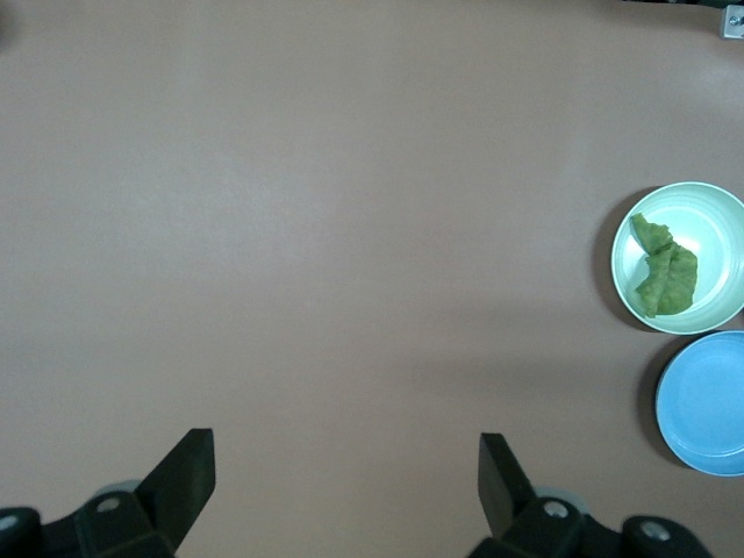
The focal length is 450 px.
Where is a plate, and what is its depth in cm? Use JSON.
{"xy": [701, 386], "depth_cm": 60.8}
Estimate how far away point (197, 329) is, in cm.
60.6
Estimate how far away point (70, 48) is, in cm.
58.2
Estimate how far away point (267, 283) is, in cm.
60.3
